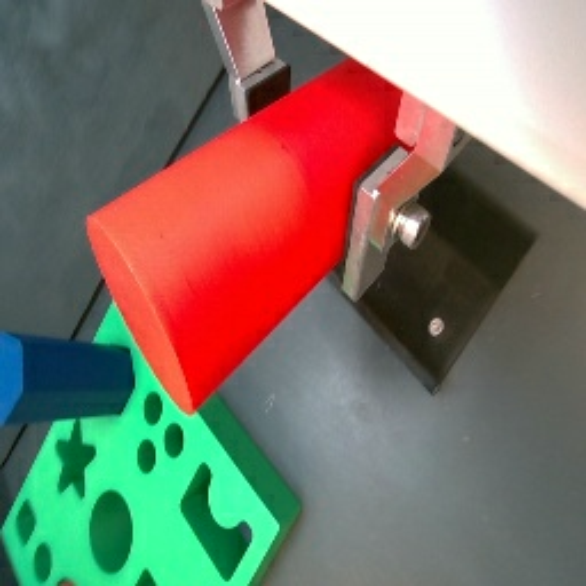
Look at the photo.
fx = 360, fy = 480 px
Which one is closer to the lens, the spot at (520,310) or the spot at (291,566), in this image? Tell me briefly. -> Pretty sure it's the spot at (520,310).
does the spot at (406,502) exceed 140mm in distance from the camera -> Yes.
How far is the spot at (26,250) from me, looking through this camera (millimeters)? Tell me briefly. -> Roughly 395mm.
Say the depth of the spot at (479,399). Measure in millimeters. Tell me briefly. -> Roughly 267mm.
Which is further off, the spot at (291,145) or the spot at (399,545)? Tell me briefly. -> The spot at (399,545) is the more distant one.
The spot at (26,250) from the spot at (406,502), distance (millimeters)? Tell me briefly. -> About 430mm, straight-line.
